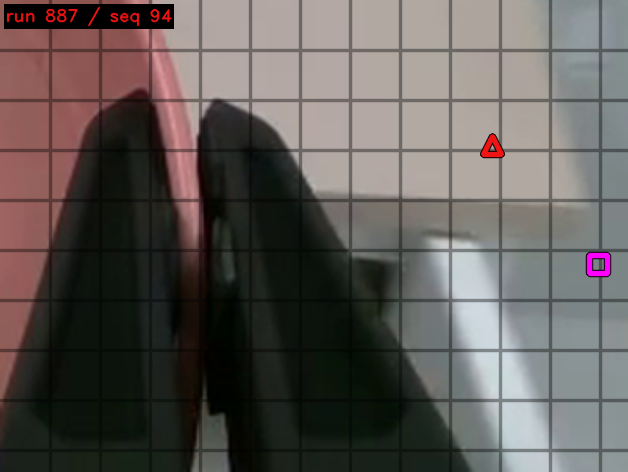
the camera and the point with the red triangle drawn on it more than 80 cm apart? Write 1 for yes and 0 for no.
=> 0
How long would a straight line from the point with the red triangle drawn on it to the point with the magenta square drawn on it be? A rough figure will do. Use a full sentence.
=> The actual distance between the point with the red triangle drawn on it and the point with the magenta square drawn on it is close to 92 cm.
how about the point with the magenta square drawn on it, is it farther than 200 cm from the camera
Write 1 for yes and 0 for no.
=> 0
